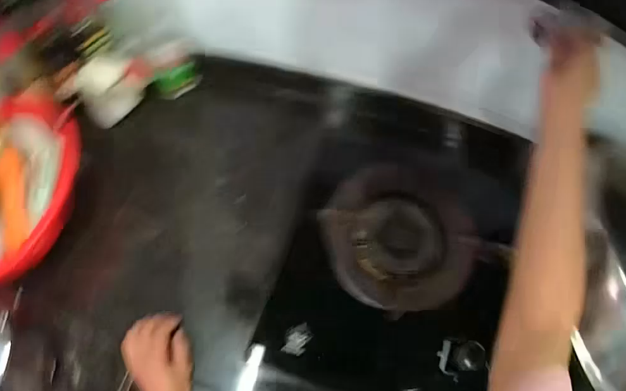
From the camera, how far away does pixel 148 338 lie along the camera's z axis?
486 millimetres

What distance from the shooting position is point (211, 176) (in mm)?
675

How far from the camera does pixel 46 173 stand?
568mm

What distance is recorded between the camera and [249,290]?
1.857ft

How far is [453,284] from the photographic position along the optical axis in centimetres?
56.7

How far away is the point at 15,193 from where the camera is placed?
518 mm

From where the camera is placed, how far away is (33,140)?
0.571 m

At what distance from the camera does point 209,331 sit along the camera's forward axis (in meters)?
0.509
